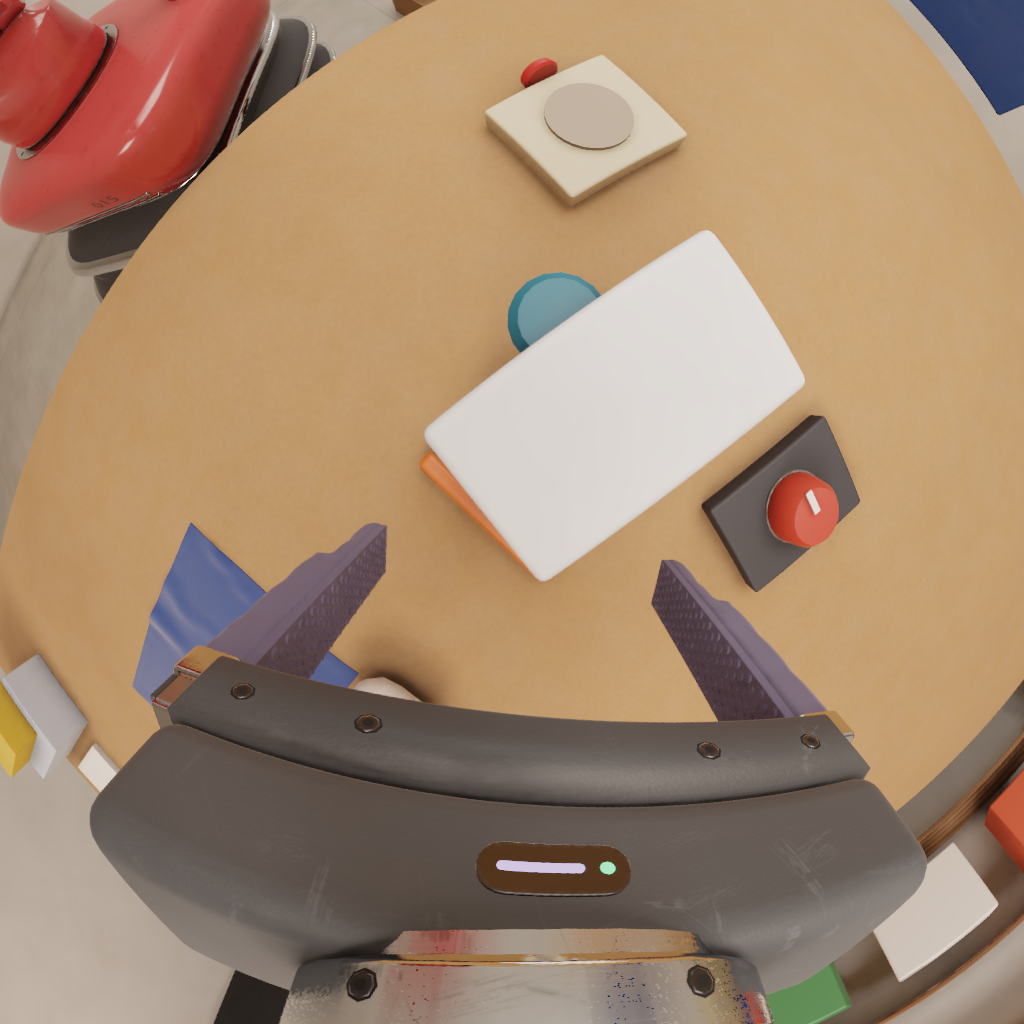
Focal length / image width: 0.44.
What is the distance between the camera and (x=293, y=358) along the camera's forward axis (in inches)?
12.27

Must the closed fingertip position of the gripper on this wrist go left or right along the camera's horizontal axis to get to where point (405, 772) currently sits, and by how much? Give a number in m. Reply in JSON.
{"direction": "left", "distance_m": 0.021}

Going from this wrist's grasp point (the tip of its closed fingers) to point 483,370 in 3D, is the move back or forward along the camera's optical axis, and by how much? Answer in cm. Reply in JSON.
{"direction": "forward", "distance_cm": 10.7}

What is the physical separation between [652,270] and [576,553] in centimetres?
10.3

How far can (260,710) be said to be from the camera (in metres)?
0.06

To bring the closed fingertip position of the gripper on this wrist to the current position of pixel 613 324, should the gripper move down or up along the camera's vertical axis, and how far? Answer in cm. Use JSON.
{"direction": "up", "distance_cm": 8.7}

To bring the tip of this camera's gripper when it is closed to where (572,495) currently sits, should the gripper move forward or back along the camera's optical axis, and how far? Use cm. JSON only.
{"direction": "back", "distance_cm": 5.5}

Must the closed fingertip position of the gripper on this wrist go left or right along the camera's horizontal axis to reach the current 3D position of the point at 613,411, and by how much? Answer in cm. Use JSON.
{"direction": "right", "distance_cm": 2.9}

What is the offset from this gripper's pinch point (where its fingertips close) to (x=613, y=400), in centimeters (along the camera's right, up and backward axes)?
(2.9, 6.3, 6.3)

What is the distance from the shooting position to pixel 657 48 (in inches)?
9.17

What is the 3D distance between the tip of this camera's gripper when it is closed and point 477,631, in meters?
0.18

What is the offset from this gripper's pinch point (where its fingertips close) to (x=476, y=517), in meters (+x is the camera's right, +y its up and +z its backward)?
(-0.031, 0.022, -0.118)

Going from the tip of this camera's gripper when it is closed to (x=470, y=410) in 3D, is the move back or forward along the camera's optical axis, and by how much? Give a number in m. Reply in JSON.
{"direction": "back", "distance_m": 0.061}

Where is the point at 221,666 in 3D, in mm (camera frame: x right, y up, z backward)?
(-55, -29, -70)

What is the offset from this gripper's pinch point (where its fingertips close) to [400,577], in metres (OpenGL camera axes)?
(-0.095, -0.027, -0.147)

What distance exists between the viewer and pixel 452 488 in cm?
31.9

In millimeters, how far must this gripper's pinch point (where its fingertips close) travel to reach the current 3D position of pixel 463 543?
146

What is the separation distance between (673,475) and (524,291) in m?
0.09

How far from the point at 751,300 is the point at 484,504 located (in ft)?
0.40

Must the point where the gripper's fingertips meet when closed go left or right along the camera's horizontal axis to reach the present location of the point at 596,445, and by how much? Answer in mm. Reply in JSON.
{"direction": "right", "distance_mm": 23}
